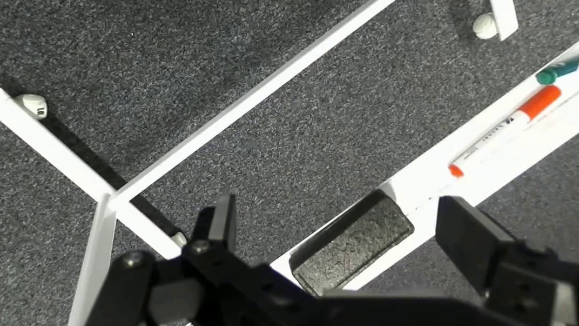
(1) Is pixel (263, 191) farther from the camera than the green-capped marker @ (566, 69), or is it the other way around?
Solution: It would be pixel (263, 191).
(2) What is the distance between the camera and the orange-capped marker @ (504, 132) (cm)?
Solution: The depth is 41.4 cm.
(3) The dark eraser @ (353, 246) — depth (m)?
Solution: That's 0.376 m.
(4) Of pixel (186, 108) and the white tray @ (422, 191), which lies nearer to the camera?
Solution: The closer one is the white tray @ (422, 191).
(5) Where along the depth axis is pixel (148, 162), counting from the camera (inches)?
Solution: I'd say 43.7 in.
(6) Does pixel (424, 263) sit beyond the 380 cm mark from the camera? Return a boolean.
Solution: False
